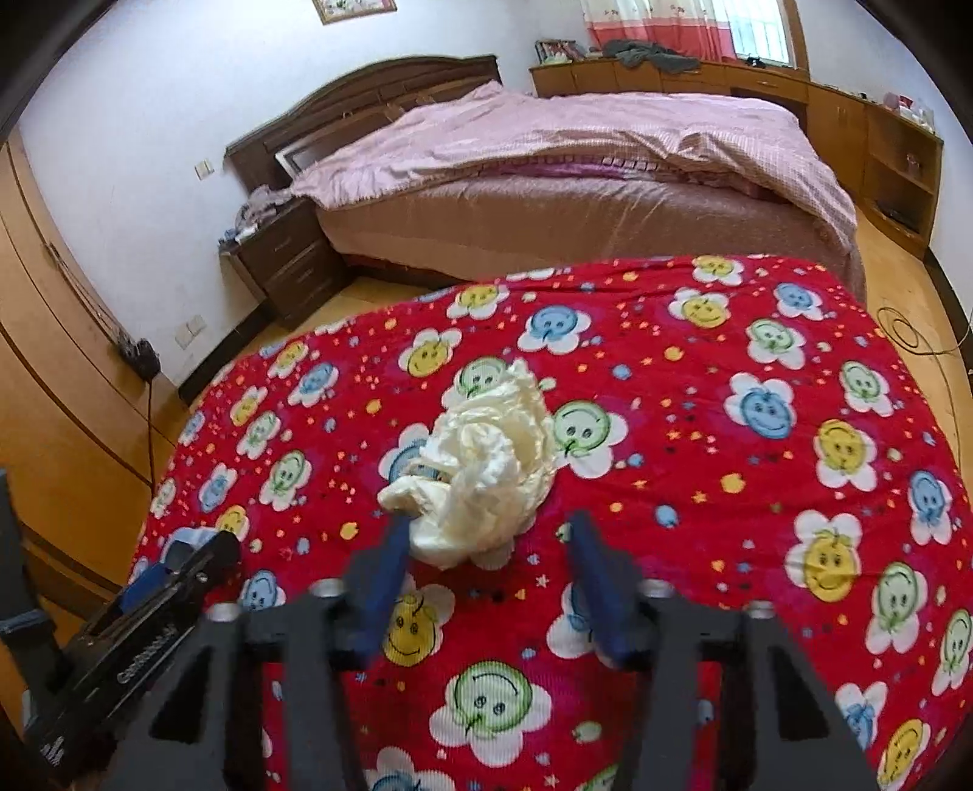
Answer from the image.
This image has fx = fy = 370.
Query: Depth reading at the crumpled paper wad at pixel (481, 481)?
A. 367 mm B. 153 mm C. 237 mm D. 99 mm
Result: D.
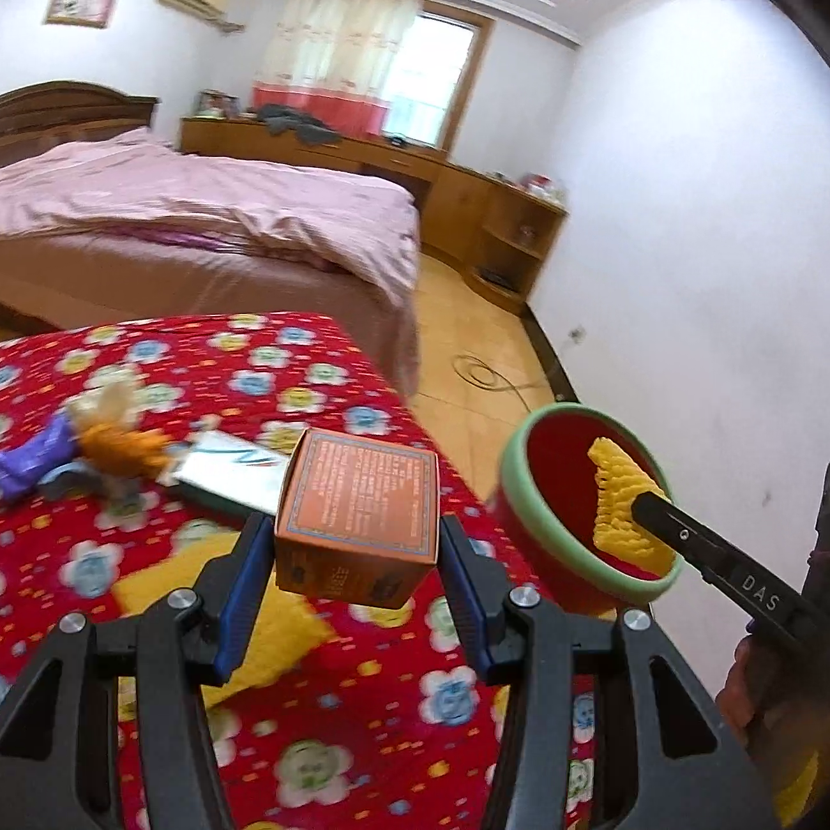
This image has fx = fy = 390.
Query: Depth reading at the orange cardboard box at pixel (357, 518)?
A. 207 mm B. 111 mm
Result: B.
